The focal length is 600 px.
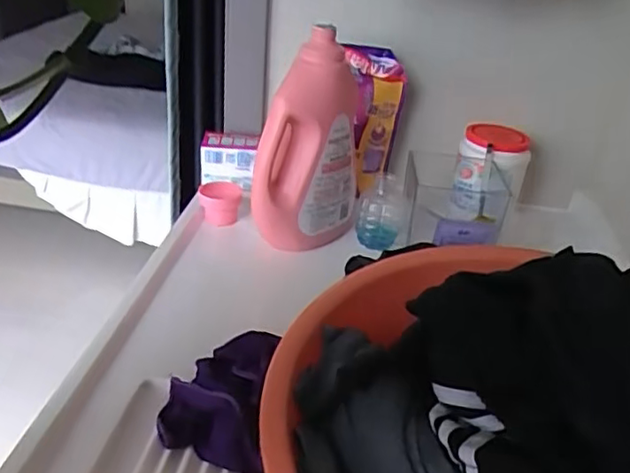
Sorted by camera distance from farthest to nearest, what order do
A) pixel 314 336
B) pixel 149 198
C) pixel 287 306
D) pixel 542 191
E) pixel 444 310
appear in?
pixel 149 198 > pixel 542 191 > pixel 287 306 > pixel 314 336 > pixel 444 310

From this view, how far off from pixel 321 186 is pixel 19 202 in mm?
1692

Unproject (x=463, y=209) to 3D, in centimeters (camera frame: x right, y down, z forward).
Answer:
(20.1, -3.7, 81.9)

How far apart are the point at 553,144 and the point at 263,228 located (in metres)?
0.53

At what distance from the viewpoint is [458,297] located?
1.407ft

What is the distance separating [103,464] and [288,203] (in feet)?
1.14

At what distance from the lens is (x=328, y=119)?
27.93 inches

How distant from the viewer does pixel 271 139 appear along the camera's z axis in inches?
27.81

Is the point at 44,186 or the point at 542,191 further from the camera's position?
the point at 44,186

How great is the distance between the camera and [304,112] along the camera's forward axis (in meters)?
0.69

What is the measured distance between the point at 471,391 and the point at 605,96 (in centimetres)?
63.7

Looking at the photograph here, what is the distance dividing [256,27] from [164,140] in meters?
1.07

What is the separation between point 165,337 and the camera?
1.01 meters

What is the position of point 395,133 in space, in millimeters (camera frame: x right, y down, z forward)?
(123, -157, 918)

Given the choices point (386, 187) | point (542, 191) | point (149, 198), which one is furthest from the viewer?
point (149, 198)

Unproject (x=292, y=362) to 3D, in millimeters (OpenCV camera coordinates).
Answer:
(-17, 96, 458)

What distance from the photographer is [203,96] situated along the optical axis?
112.8cm

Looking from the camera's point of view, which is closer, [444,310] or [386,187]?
[444,310]

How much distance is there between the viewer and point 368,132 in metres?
0.85

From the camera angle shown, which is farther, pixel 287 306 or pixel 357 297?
pixel 287 306

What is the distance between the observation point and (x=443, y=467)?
36.1cm

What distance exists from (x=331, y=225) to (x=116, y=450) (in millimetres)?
367

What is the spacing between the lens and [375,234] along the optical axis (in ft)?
2.56
